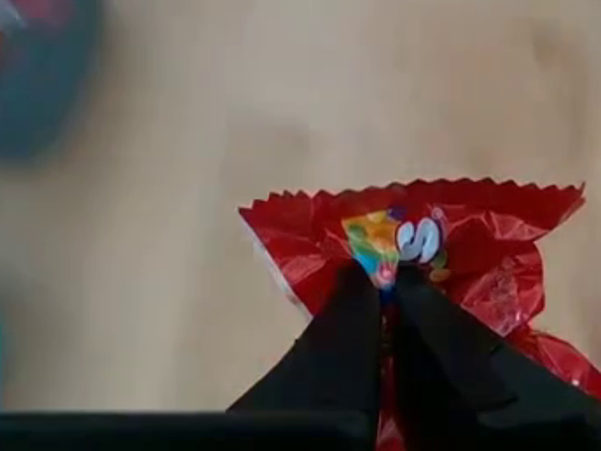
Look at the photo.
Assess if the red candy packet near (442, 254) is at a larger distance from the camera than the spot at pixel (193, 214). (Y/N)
N.

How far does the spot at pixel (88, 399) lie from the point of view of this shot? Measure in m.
0.261 metres.

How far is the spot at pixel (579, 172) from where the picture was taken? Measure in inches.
10.8 inches.

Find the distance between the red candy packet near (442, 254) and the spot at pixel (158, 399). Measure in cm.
19.4 centimetres.

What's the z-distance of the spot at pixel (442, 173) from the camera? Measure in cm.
27.9 centimetres.

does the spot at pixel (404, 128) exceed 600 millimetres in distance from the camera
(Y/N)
N.

